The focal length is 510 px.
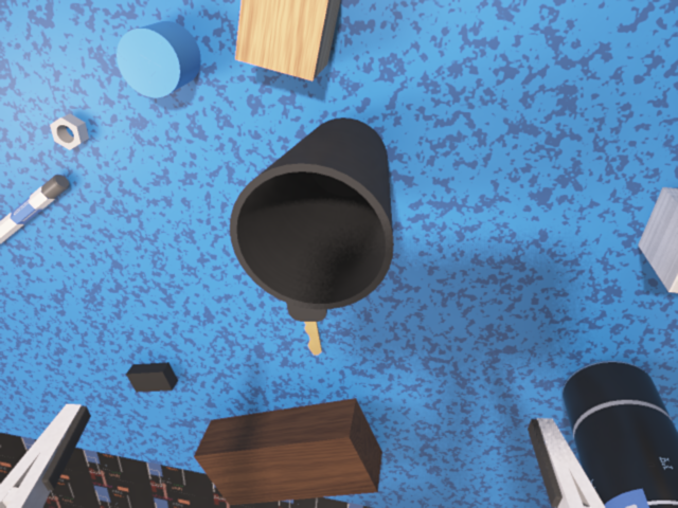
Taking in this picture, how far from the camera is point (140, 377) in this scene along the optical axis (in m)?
0.379

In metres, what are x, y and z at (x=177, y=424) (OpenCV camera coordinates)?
(-0.133, 0.141, 0.419)

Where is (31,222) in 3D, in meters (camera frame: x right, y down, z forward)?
(-0.201, -0.020, 0.333)

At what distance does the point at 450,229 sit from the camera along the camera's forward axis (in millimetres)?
286

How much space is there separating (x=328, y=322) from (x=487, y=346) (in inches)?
4.05

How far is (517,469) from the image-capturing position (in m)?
0.379

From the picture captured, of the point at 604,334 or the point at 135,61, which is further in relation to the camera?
the point at 604,334

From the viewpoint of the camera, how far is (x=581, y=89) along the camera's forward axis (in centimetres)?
23.7

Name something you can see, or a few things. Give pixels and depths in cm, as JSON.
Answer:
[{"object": "nut", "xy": [64, 134], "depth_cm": 29.1}, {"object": "key", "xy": [309, 324], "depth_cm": 33.5}, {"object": "cup", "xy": [319, 219], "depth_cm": 26.1}, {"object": "can", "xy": [623, 435], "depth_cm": 26.6}, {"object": "block", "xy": [287, 35], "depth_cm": 21.3}, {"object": "cylinder", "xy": [158, 58], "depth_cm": 23.7}]

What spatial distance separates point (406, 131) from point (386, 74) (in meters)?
0.030

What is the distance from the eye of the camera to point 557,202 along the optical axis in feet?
0.877

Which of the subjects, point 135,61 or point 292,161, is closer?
point 292,161

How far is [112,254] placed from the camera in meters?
0.336

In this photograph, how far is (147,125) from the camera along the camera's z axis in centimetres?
28.3

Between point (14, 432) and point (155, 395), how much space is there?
16.9 cm

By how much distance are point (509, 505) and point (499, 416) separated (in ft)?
0.330

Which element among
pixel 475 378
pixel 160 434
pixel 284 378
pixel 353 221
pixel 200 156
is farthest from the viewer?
pixel 160 434

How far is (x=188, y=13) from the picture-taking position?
0.249m
